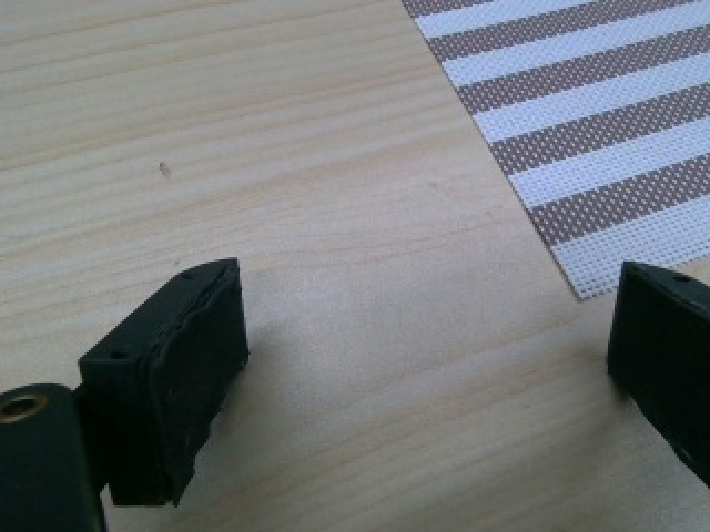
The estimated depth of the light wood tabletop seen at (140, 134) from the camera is 13.7 cm.
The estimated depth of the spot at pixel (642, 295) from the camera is 7.6 cm.
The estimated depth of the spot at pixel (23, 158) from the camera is 13.5 cm.
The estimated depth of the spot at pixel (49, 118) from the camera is 14.1 cm.
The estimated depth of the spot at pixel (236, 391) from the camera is 10.1 cm.
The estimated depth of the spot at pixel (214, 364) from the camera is 8.1 cm.
